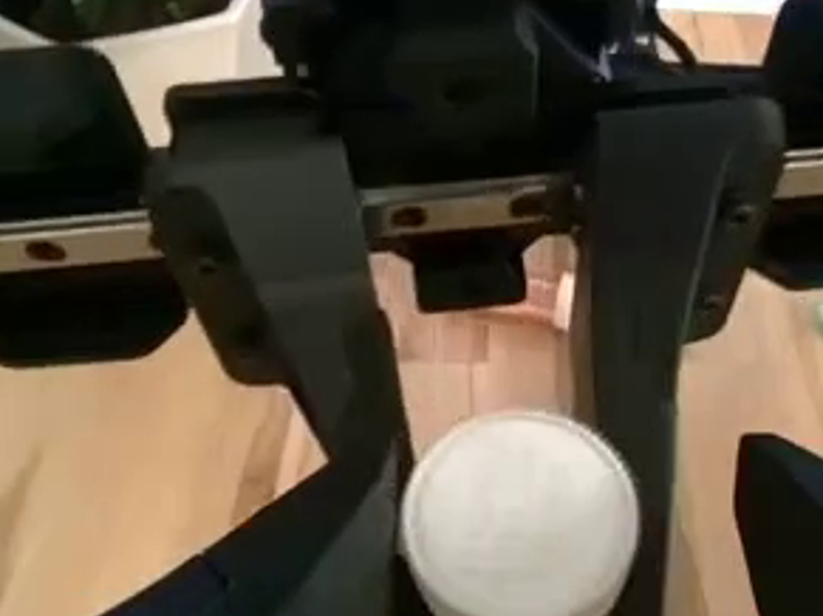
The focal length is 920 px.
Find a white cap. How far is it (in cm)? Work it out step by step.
Location: (518, 498)
Opposite edges: (403, 531), (637, 531)
Apparent size = 637 - 403 = 234 px
True size ~ 2.5 cm
Distance = focal length * true size / apparent size = 920 * 2.5 / 234 = 9.8 cm
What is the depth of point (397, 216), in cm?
15.3
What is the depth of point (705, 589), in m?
0.362
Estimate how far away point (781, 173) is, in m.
0.148
